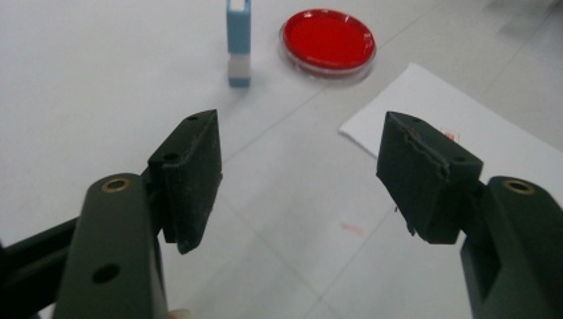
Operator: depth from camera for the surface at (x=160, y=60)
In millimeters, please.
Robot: 220mm
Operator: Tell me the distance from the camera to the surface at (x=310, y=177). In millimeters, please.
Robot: 176mm
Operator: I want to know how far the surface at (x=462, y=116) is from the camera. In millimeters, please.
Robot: 217mm
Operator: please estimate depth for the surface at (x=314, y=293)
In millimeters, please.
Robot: 141mm
